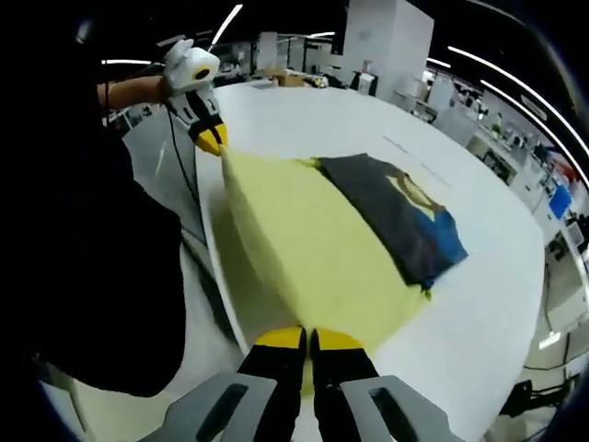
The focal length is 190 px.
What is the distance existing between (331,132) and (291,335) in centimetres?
57.6

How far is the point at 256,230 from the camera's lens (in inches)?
7.16

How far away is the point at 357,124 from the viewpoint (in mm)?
606

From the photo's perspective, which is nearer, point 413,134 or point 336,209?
point 336,209

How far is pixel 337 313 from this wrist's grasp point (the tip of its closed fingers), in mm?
87

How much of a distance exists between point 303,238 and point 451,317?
0.249 meters

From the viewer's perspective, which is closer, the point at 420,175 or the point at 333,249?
the point at 333,249

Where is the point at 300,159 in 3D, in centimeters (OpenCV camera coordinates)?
(-0.9, -16.6, 39.6)

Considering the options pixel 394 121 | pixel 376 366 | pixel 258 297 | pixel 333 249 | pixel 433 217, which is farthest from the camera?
pixel 394 121

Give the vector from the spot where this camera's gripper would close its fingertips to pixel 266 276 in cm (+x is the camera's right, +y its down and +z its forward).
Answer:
(-4.3, -2.2, 3.2)

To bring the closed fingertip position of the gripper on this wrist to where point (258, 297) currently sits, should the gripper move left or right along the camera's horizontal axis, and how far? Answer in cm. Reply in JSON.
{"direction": "left", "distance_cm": 6.7}

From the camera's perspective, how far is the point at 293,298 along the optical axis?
13.8cm

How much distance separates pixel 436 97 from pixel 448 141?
1.672 m

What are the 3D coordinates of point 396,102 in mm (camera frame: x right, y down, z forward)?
(1327, -1956, 2113)

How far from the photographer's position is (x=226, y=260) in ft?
0.826

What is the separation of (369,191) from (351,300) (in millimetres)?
220

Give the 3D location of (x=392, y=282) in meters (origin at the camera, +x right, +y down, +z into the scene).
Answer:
(0.117, 0.060, 0.239)

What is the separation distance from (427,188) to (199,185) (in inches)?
20.11

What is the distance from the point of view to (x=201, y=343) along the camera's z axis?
182 mm

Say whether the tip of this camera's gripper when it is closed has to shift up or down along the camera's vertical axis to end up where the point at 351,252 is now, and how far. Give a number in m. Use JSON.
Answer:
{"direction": "up", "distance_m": 0.034}

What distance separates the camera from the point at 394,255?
266 millimetres

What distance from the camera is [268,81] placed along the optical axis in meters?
1.310

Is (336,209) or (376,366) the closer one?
(376,366)

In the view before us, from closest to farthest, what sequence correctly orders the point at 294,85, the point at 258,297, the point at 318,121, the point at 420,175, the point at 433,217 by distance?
the point at 258,297 → the point at 433,217 → the point at 420,175 → the point at 318,121 → the point at 294,85

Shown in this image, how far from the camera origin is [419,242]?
0.280 meters

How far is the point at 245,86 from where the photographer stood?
117.9 centimetres

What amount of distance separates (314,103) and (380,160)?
56.2cm
